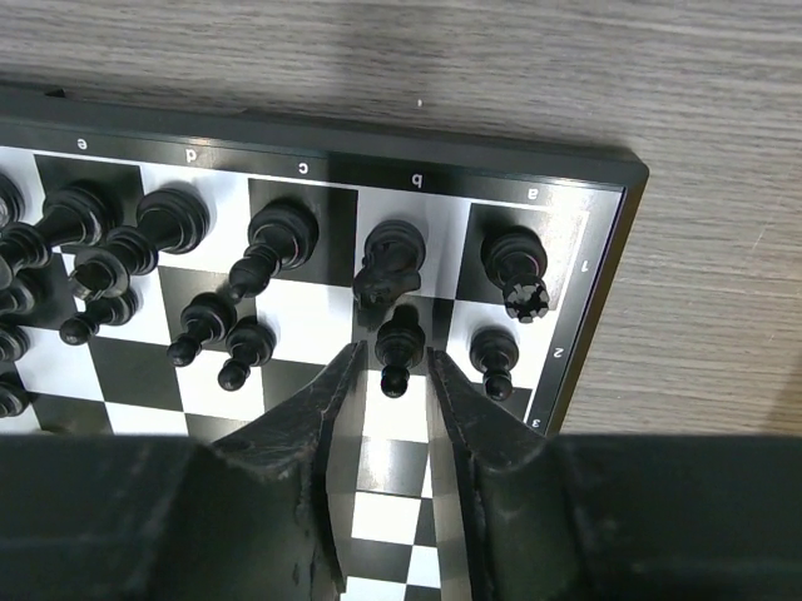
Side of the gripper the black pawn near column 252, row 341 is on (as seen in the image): left
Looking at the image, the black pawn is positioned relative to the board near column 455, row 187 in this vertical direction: down.
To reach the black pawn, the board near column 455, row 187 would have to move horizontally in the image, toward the left.
